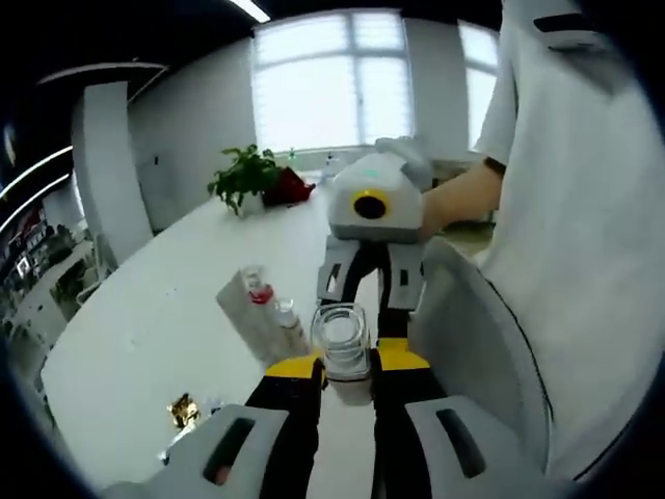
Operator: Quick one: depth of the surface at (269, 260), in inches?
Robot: 26.1 in
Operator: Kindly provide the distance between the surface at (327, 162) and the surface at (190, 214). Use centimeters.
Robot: 104.4 cm
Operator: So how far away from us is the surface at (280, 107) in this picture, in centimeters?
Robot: 204.7 cm
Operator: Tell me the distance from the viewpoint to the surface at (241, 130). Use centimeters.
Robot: 214.4 cm
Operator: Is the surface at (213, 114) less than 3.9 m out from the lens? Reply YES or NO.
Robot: YES
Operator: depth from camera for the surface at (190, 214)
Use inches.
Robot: 47.4 in
